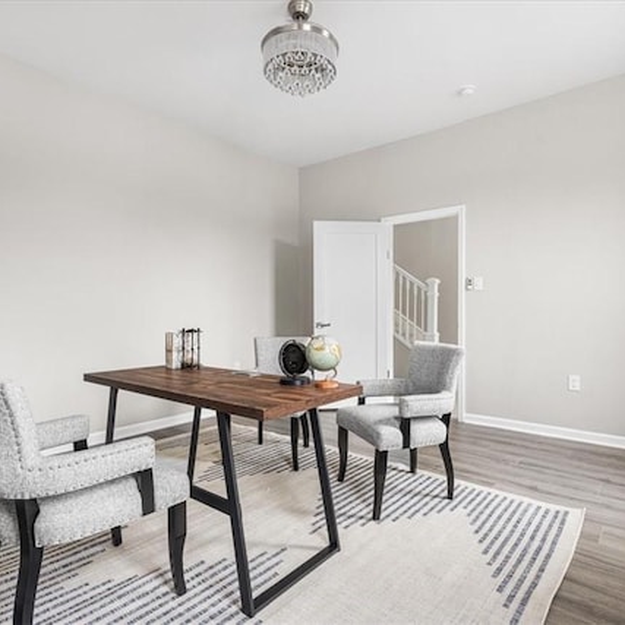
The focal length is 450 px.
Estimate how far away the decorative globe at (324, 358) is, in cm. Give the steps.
Edge pixels: (324, 335), (324, 388)
Actual size ≈ 23.3 cm
Apparent size = 388 - 335 = 53 px
Depth = focal length · actual size / apparent size = 450 · 23.3 / 53 = 197.8 cm
